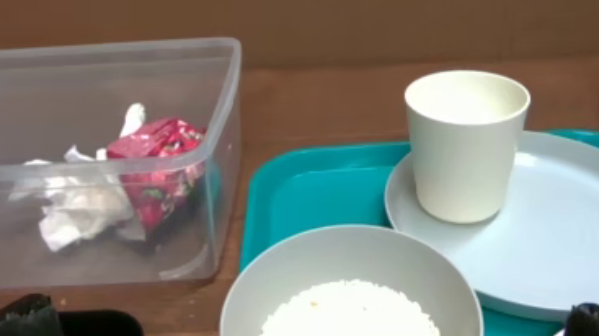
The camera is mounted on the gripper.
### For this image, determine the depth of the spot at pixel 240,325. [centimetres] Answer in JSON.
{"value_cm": 26.7}

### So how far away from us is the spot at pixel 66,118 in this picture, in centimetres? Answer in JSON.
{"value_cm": 45.3}

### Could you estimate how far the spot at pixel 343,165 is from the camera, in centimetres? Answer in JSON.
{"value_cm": 42.8}

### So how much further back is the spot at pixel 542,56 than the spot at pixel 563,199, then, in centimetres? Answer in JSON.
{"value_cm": 22.5}

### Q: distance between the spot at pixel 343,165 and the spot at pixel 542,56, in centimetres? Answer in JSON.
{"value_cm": 32.5}

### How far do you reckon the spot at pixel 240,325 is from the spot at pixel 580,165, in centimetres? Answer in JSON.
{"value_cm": 28.4}

